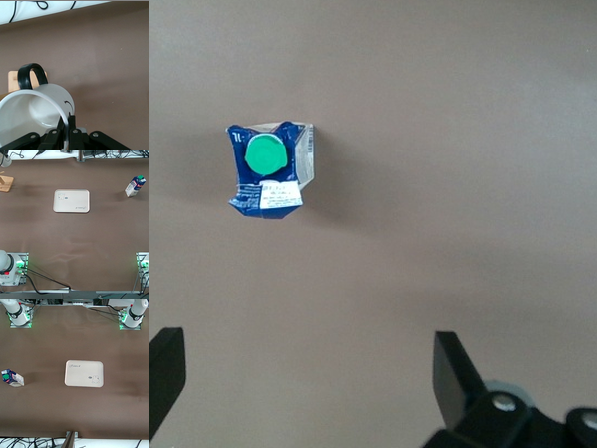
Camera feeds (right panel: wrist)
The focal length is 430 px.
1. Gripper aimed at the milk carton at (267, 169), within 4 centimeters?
no
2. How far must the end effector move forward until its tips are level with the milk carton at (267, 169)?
I'd say 0.200 meters.
